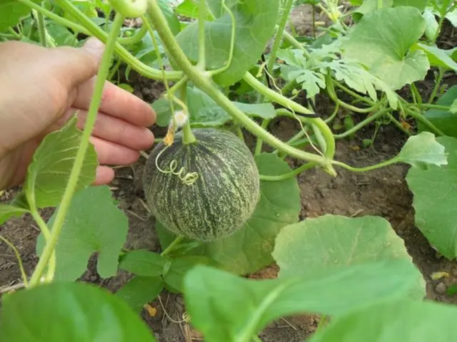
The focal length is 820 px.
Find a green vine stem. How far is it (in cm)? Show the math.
Pixel: (81, 152)
Endpoints: (36, 284), (121, 15)
Apparent span = sqrt((121 - 36)**2 + (284 - 15)**2) = 282 px
Physical span ~ 19.2 cm
Depth = focal length * physical span / apparent span = 820 * 19.2 / 282 = 55.8 cm
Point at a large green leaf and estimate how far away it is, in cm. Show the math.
Pixel: (340, 246)
Endpoints: (275, 244), (405, 249)
Apparent span = sqrt((405 - 275)**2 + (249 - 244)**2) = 130 px
Physical span ~ 10.7 cm
Depth = focal length * physical span / apparent span = 820 * 10.7 / 130 = 67.5 cm
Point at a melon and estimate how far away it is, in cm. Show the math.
Pixel: (204, 187)
Endpoints: (144, 191), (258, 179)
Apparent span = sqrt((258 - 144)**2 + (191 - 179)**2) = 115 px
Physical span ~ 10.5 cm
Depth = focal length * physical span / apparent span = 820 * 10.5 / 115 = 74.9 cm
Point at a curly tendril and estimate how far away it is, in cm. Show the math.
Pixel: (180, 173)
Endpoints: (156, 157), (195, 182)
Apparent span = sqrt((195 - 156)**2 + (182 - 157)**2) = 46 px
Physical span ~ 4.2 cm
Depth = focal length * physical span / apparent span = 820 * 4.2 / 46 = 74.9 cm
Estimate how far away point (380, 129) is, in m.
1.035
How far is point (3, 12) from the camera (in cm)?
75.0
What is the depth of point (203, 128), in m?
0.801
